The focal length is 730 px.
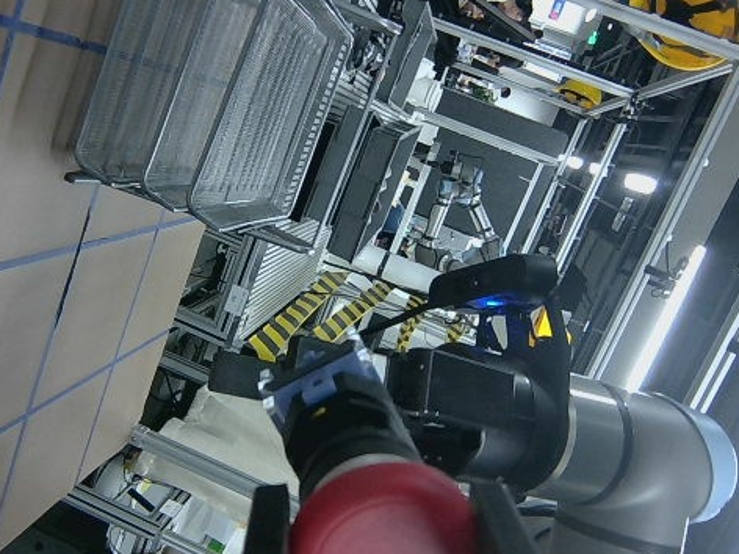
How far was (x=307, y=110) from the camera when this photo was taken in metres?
0.980

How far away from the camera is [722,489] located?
0.467 m

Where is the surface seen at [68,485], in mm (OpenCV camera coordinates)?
(-503, 349, 1186)

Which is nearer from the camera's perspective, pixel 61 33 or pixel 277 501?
pixel 277 501

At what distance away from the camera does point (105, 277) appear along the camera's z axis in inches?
39.15

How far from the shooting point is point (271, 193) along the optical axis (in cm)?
98.7

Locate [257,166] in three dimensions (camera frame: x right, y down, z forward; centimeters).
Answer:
(-14.1, -13.9, 90.6)

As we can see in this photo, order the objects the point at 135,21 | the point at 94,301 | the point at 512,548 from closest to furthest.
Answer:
the point at 512,548 → the point at 135,21 → the point at 94,301

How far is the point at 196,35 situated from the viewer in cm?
71.3

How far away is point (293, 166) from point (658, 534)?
27.84 inches

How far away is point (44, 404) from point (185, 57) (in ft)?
1.757

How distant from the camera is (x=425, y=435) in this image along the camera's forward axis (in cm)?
39.9

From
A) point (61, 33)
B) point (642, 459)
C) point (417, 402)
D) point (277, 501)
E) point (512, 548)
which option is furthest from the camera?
point (61, 33)

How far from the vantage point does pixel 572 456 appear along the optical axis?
0.405 meters

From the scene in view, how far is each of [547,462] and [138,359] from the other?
40.08 inches

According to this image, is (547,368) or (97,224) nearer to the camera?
(547,368)

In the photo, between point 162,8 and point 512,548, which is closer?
point 512,548

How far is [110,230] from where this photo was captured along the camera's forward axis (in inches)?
37.11

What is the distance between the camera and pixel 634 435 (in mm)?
435

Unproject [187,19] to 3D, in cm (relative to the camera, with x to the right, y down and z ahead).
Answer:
(-19.8, -28.1, 77.5)

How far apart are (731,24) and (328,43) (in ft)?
4.170

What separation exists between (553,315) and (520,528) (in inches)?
11.78

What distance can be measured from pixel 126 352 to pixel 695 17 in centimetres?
154.9
